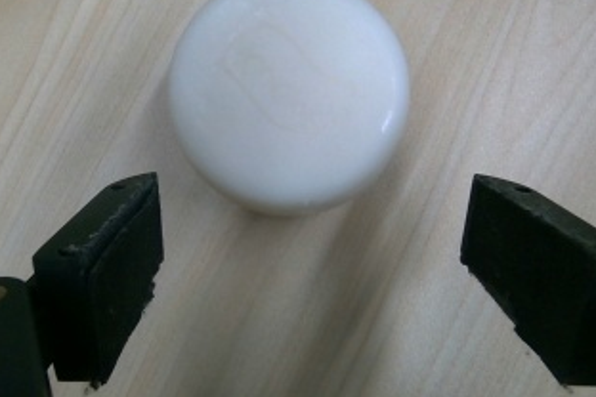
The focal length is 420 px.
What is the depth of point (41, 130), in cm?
14.3
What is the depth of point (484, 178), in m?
0.090
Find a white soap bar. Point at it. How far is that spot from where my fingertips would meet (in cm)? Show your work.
Where the fingertips would meet: at (312, 199), depth ≈ 11.4 cm
White soap bar: at (287, 102), depth ≈ 10.4 cm
Ahead = object depth - fingertip depth = 10.4 - 11.4 = -1.0 cm
Right of the fingertips ≈ -0.7 cm
Down from the fingertips ≈ -2.5 cm
Distance = √(ahead² + right² + down²) = √((-1.0)² + (-0.7)² + (-2.5)²) = 2.8 cm
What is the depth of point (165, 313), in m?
0.136
